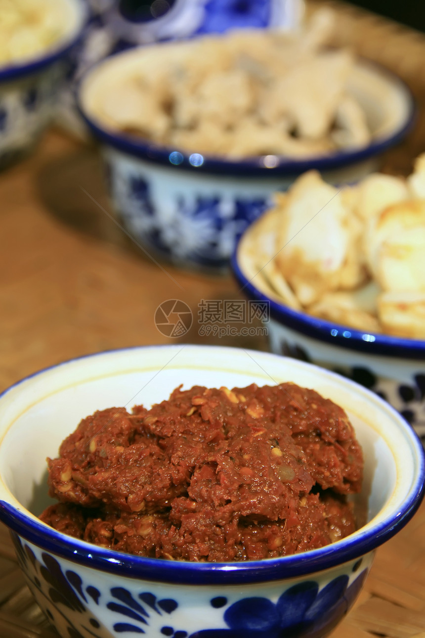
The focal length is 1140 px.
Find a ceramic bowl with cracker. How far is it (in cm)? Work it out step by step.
Position in the image: (214, 182)
Edges: (109, 174), (403, 136)
Apparent size = sqrt((403 - 109)^2 + (174 - 136)^2) = 296 px
Physical size: about 11.2 cm
Depth = focal length * physical size / apparent size = 1140 * 11.2 / 296 = 43.1 cm
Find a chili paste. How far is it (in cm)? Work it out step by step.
Position in the image: (211, 475)
Edges: (50, 487), (361, 464)
Apparent size = sqrt((361 - 50)^2 + (487 - 464)^2) = 312 px
Physical size: about 7.8 cm
Depth = focal length * physical size / apparent size = 1140 * 7.8 / 312 = 28.5 cm
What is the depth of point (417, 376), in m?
0.34
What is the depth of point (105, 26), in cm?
52.3
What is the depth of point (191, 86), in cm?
45.0
